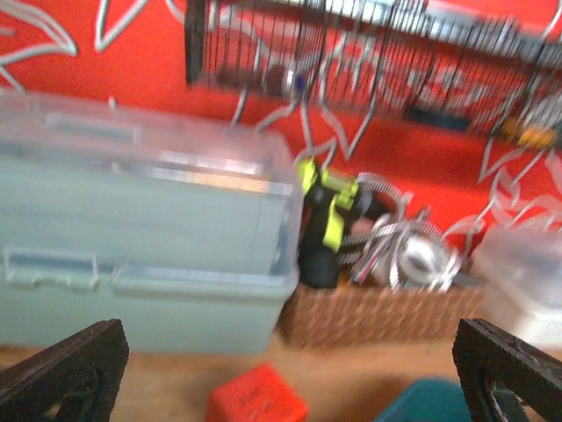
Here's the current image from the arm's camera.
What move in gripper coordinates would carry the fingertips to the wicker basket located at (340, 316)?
58 mm to the right, 202 mm down and 232 mm forward
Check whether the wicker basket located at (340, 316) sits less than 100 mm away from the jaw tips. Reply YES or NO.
NO
